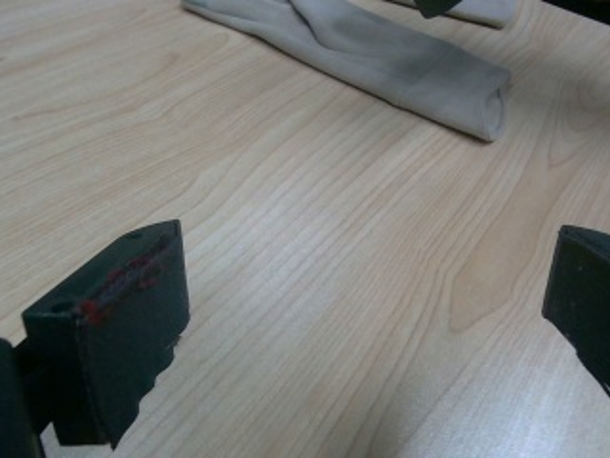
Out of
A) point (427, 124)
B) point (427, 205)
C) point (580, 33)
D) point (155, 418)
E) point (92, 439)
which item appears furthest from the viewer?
point (580, 33)

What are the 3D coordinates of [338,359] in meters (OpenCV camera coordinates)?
(0.012, 0.046, 0.145)

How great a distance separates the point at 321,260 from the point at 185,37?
0.651 ft

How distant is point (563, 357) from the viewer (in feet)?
0.490

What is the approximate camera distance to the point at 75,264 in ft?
0.533

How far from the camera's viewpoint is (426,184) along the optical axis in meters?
0.205

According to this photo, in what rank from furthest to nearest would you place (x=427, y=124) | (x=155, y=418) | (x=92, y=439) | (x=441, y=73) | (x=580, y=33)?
(x=580, y=33)
(x=441, y=73)
(x=427, y=124)
(x=155, y=418)
(x=92, y=439)

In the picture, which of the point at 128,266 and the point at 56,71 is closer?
the point at 128,266

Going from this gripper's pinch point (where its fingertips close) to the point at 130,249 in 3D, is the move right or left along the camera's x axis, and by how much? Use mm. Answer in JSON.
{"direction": "left", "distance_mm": 49}

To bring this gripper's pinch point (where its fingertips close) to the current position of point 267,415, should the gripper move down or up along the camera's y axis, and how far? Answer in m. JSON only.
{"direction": "down", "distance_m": 0.051}

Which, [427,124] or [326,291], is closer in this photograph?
[326,291]

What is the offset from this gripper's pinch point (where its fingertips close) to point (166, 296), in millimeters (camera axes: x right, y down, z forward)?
(-43, 6, -29)

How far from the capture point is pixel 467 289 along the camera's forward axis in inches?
6.56

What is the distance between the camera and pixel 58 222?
0.175 metres

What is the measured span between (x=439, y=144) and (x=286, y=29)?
13.3 cm

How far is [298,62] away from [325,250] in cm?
15.3

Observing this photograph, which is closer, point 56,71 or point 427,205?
point 427,205

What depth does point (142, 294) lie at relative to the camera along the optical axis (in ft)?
0.249

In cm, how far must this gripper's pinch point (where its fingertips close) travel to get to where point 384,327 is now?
5.2

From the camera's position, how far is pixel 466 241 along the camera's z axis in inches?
7.20

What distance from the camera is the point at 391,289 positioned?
16.4 centimetres

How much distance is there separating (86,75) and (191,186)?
113 millimetres

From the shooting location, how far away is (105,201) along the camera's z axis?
0.184 meters

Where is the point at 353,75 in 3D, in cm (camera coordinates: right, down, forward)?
(3.0, -9.5, 25.5)

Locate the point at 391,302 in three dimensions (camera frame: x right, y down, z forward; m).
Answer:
(0.034, 0.029, 0.160)

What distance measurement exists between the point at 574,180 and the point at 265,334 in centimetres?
18.5

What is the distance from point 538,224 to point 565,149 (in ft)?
0.234
